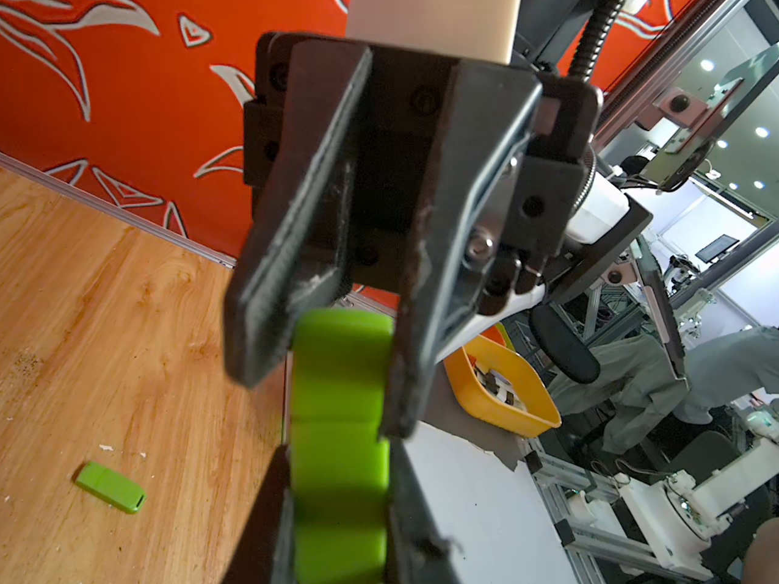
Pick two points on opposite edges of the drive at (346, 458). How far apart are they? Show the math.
Actual span ≈ 1.9 cm
Opposite edges: (289, 457), (389, 459)
Apparent span = √((389 − 289)² + (459 − 457)²) = 100 px
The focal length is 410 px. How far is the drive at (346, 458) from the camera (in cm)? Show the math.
Distance = focal length × actual span / apparent span = 410 × 1.9 / 100 = 7.8 cm
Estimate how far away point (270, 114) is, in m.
0.13
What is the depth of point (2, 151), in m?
0.60
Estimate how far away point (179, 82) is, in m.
0.58
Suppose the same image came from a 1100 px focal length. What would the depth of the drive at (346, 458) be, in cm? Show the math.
Distance = focal length × actual span / apparent span = 1100 × 1.9 / 100 = 20.9 cm
